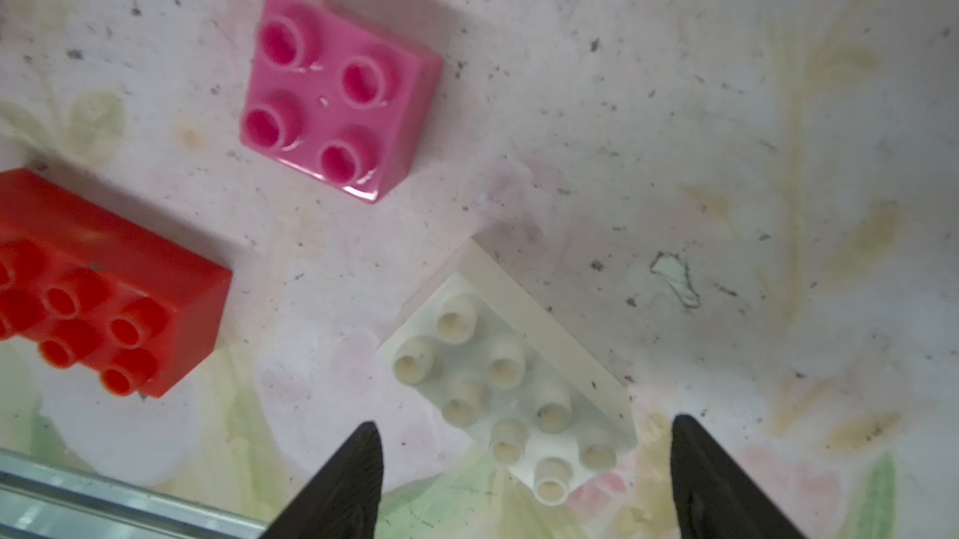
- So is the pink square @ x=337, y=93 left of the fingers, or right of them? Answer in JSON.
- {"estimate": "left"}
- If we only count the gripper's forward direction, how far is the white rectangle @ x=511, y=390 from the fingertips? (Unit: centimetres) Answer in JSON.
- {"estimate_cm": 1.0}
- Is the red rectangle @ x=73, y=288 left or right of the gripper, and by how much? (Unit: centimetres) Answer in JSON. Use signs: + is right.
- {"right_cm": -10.9}
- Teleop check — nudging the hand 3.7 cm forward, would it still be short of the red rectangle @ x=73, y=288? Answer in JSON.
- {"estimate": false}
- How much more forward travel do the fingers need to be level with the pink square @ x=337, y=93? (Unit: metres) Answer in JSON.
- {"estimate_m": 0.021}
